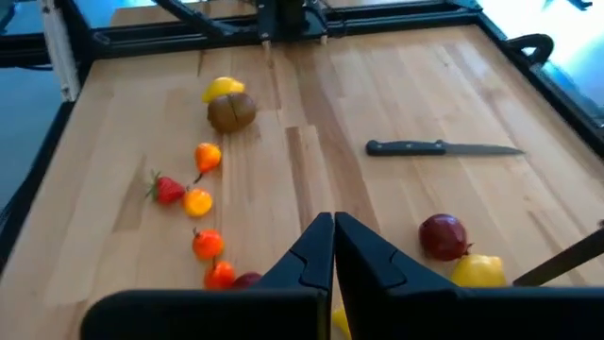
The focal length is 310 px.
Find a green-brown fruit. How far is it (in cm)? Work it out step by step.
Pixel: (231, 109)
Endpoints: (210, 122), (252, 101)
Size in pixels = √((252 - 210)² + (122 - 101)²) = 47 px
Physical size ≈ 6.5 cm
Distance = focal length · physical size / size in pixels = 310 · 6.5 / 47 = 42.9 cm
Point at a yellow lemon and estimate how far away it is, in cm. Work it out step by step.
Pixel: (225, 85)
Endpoints: (204, 93), (239, 82)
Size in pixels = √((239 - 204)² + (93 - 82)²) = 37 px
Physical size ≈ 5.2 cm
Distance = focal length · physical size / size in pixels = 310 · 5.2 / 37 = 43.6 cm
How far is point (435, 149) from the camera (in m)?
0.406
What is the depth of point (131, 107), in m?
0.466
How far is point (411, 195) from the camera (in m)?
0.376
